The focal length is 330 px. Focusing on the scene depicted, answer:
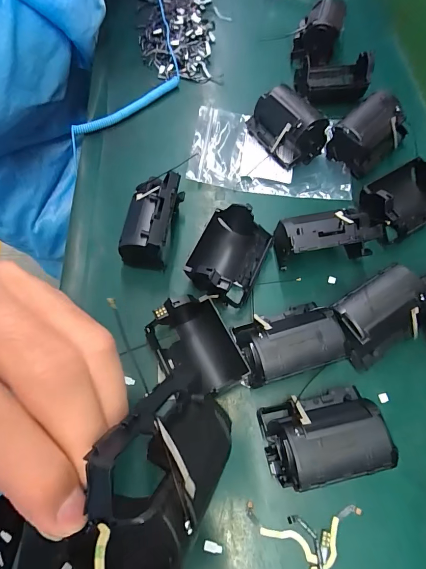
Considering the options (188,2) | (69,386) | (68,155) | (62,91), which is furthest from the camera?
(68,155)

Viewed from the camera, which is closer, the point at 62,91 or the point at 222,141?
the point at 222,141

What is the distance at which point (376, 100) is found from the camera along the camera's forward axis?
304 millimetres

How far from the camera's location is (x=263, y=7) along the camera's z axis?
0.47 m

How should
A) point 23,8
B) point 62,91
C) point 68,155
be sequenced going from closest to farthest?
point 23,8 → point 62,91 → point 68,155

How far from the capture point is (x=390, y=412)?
0.782 ft

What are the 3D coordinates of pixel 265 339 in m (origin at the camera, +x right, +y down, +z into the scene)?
(0.035, 0.036, 0.219)

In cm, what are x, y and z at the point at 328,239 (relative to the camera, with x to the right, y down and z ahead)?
(8.4, -3.3, 24.4)

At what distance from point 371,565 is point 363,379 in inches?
4.33

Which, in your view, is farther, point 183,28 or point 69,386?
point 183,28

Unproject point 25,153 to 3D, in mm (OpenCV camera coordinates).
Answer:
(-261, -183, 465)

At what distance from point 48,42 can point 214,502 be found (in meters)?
0.45

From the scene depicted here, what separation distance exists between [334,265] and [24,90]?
35.9 cm

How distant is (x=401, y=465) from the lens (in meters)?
0.22

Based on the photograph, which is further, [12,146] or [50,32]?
[12,146]

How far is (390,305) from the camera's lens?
0.746ft

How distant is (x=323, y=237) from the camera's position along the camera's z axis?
9.59 inches

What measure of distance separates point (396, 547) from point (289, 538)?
65 millimetres

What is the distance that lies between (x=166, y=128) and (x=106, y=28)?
19.3cm

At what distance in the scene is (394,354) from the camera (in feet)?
0.83

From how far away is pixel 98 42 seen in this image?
417 mm

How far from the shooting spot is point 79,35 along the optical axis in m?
0.36

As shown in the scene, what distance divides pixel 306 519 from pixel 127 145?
0.36 metres
